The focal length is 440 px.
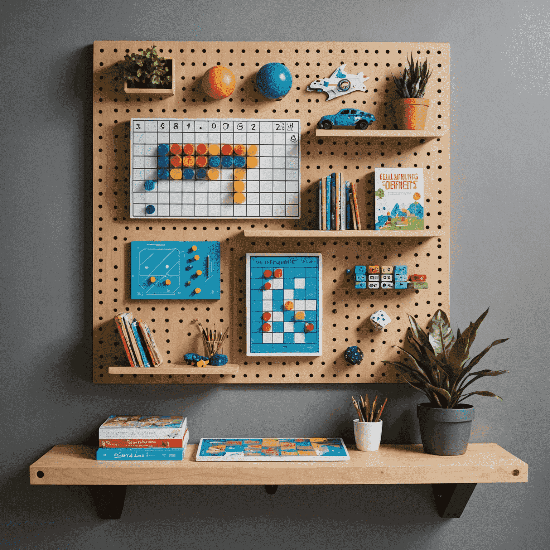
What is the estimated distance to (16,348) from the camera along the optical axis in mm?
1742

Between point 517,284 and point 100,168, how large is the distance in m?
1.74

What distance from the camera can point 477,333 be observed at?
179 cm

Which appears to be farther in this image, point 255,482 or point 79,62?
point 79,62

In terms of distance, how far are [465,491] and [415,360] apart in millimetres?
536

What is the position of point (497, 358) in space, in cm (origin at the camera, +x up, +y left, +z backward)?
(-34, -90, -178)

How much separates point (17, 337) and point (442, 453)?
1.68m

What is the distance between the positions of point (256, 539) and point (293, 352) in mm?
760

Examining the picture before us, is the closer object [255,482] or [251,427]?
[255,482]

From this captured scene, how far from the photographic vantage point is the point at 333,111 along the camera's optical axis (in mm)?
1729

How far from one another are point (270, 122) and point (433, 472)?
1400 millimetres

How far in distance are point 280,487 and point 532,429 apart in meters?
1.05

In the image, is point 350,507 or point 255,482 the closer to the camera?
point 255,482

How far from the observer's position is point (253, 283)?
5.65ft

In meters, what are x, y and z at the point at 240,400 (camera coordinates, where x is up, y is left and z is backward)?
(-0.50, 0.14, -1.75)

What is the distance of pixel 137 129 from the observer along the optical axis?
1.71 meters

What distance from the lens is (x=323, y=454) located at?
1.55 meters

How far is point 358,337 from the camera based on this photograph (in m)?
1.74

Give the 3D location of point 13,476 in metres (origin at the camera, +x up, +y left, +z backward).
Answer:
(-0.80, 1.03, -1.74)

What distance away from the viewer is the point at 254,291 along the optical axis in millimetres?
1722

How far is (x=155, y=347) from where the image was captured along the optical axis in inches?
64.4
